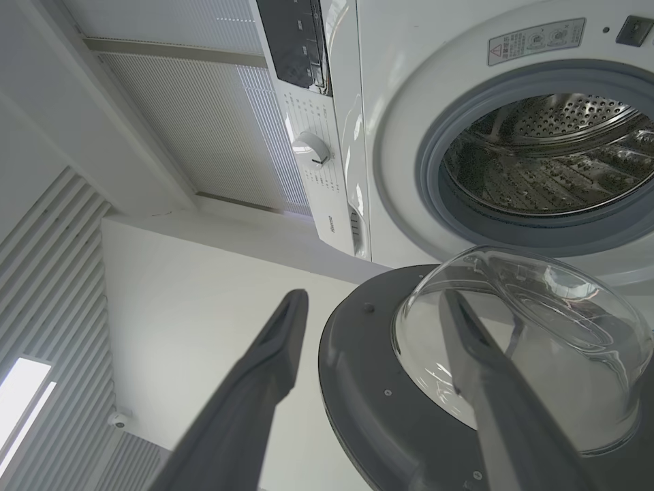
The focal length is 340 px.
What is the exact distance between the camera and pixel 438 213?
522mm

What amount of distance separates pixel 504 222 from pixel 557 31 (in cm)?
32.6

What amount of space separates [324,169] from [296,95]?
0.126 meters

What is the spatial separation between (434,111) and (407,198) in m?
0.169

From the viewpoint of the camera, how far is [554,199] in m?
0.525

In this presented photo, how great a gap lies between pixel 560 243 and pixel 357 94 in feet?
1.238

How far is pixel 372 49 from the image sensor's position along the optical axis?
1.043 feet

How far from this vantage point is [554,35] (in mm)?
261

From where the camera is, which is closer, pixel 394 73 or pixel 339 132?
pixel 394 73

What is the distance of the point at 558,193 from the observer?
52.4 cm

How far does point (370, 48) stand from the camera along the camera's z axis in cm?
31.7

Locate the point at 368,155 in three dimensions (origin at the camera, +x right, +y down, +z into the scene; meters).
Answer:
(0.055, -0.121, 0.447)

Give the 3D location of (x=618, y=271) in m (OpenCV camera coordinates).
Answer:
(0.454, 0.040, 0.472)

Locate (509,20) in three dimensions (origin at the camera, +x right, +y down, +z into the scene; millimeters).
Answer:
(153, -191, 263)

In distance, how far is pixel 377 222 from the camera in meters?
0.580

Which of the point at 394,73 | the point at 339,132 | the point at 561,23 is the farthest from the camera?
the point at 339,132

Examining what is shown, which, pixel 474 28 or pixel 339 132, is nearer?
pixel 474 28

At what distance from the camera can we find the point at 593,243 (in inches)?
17.52

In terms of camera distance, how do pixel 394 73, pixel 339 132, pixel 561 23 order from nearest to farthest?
pixel 561 23, pixel 394 73, pixel 339 132

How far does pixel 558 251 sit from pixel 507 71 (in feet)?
0.980

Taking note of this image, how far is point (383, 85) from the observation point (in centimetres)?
35.0
